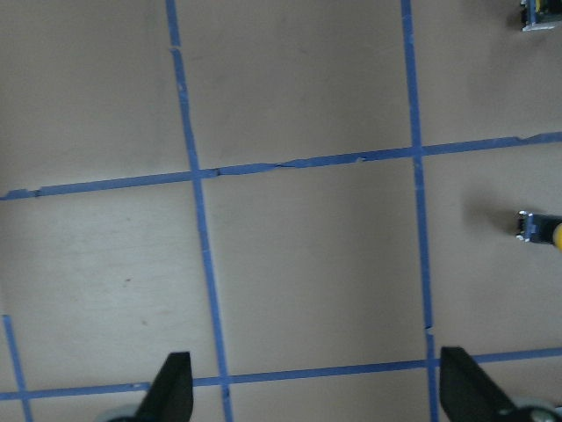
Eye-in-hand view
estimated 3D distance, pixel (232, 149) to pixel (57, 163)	19.3 cm
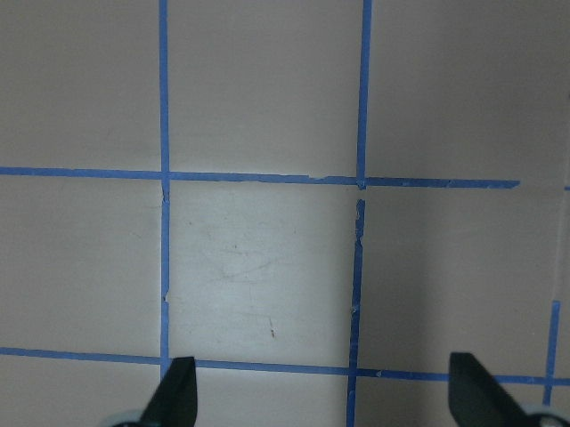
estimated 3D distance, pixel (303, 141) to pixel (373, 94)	10.0 cm
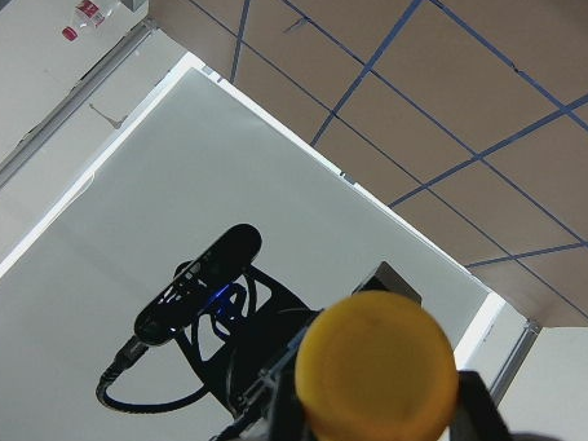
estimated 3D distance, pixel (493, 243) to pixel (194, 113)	165.3 cm
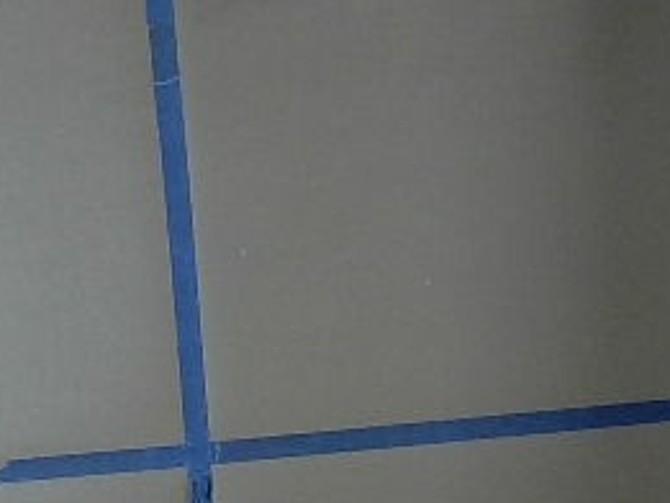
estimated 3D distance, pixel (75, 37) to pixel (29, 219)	7.4 cm
